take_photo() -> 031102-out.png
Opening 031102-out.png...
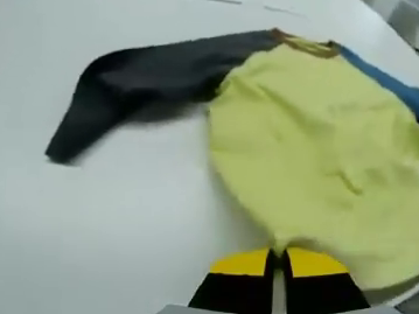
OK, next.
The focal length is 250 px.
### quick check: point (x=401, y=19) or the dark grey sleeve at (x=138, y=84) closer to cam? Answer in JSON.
{"result": "dark grey sleeve at (x=138, y=84)"}

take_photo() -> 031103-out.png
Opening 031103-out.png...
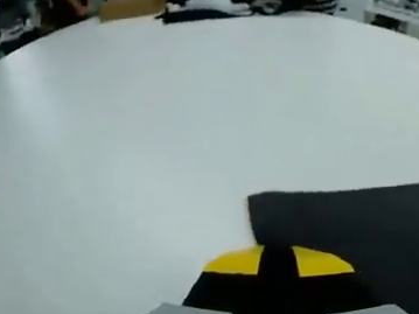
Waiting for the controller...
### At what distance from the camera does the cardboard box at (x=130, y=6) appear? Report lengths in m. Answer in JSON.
{"result_m": 0.864}

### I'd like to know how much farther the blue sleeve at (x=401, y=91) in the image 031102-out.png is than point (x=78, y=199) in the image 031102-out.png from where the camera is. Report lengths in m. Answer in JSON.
{"result_m": 0.155}

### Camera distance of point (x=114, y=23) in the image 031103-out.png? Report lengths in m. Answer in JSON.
{"result_m": 0.837}

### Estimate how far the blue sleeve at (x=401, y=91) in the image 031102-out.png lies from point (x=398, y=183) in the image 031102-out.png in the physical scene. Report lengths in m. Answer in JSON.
{"result_m": 0.247}

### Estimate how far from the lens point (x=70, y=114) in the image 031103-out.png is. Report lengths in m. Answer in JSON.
{"result_m": 0.269}

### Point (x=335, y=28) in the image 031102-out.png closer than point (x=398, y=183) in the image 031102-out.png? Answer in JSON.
{"result": false}

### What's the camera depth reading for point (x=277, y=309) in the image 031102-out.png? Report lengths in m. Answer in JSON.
{"result_m": 0.150}

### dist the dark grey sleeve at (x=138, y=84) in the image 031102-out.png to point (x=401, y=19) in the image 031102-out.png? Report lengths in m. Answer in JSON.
{"result_m": 4.130}

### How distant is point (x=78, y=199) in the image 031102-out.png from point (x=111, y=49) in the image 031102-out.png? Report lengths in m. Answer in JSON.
{"result_m": 0.219}

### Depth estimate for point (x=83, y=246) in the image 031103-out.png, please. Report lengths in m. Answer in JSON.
{"result_m": 0.135}

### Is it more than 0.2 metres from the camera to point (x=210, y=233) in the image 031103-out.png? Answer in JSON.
{"result": false}

